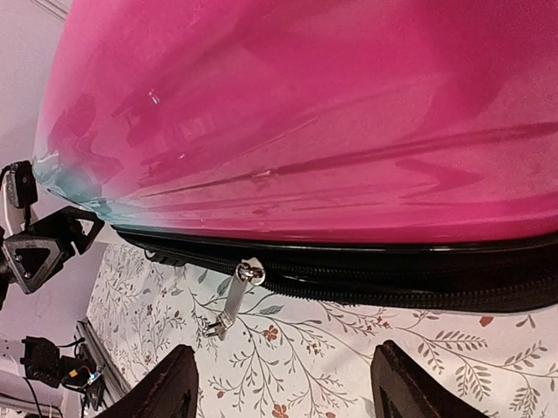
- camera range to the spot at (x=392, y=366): 7 cm
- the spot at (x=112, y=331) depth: 47 cm
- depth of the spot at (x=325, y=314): 23 cm
